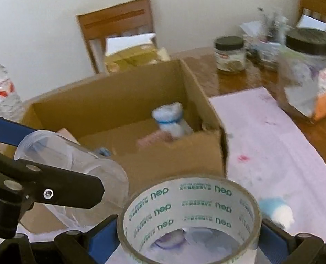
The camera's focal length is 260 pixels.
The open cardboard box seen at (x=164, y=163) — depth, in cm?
It's roughly 26.3 centimetres from the lens.
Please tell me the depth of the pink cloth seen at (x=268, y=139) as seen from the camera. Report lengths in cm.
37.3 centimetres.
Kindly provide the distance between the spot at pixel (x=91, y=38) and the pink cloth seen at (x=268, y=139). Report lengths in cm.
Best guess: 115.1 centimetres.
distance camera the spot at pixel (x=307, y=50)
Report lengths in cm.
32.3 centimetres from the camera.
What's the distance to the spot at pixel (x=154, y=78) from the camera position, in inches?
It's about 17.2 inches away.
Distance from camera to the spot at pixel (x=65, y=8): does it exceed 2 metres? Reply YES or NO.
NO
